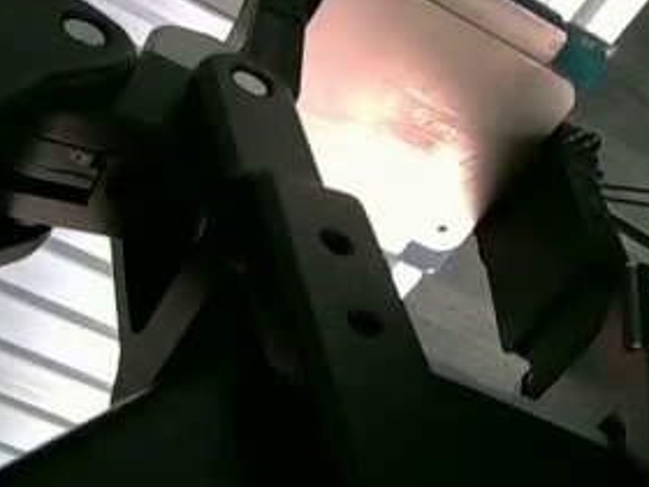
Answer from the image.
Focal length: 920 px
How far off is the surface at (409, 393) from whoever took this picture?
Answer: 7.4 cm
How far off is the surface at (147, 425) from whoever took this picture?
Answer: 7.1 cm
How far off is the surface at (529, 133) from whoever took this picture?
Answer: 14.3 cm
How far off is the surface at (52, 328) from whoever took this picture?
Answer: 50.5 cm
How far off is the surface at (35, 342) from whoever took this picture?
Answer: 51.1 cm
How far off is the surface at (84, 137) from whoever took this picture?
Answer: 10.1 cm
